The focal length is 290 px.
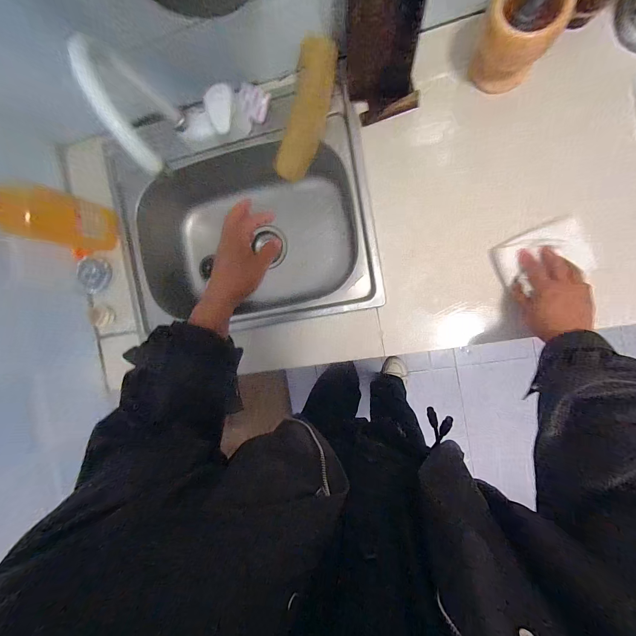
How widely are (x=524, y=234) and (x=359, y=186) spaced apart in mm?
294

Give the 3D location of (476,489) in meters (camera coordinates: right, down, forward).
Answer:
(0.165, 0.179, 0.302)

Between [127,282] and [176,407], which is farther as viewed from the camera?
[127,282]

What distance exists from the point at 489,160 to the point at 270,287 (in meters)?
0.54

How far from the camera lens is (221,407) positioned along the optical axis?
355 mm

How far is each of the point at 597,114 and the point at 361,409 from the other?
908 millimetres

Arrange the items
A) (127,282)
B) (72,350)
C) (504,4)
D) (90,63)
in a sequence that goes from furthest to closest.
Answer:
(72,350) → (127,282) → (504,4) → (90,63)

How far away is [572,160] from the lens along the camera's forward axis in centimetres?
51.4

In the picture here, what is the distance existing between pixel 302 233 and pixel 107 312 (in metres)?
0.47

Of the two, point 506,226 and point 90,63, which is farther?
point 506,226

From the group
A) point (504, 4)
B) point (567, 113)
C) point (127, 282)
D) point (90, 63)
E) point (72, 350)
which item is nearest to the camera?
point (90, 63)

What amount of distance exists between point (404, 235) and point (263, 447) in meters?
0.42

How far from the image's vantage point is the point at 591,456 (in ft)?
0.96

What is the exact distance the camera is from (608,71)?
1.465 feet

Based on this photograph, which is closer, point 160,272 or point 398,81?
point 398,81

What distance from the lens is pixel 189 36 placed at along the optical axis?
47.8 cm

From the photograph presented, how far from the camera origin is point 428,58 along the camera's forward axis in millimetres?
539

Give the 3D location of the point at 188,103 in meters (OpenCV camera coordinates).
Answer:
(-0.235, -0.389, 0.528)

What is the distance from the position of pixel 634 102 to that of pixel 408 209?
1.187 feet

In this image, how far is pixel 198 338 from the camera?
0.35 m

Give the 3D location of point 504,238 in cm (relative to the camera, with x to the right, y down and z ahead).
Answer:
(31.9, -13.7, 49.7)

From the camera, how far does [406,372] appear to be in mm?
1276

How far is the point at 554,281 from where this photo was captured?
1.450 feet
